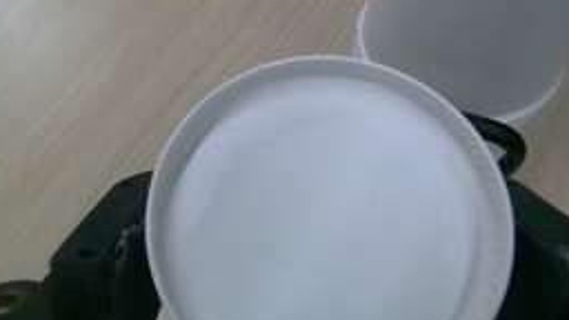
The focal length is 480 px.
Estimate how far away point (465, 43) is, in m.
0.14
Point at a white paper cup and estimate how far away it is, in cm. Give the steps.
Location: (330, 238)
Opposite edges: (168, 314), (487, 155)
Size in pixels = √((487 - 168)² + (314 - 155)²) = 356 px
Actual size ≈ 5.5 cm
Distance from the camera = focal length · actual size / size in pixels = 480 · 5.5 / 356 = 7.4 cm
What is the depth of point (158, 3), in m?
0.34
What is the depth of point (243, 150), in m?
0.08
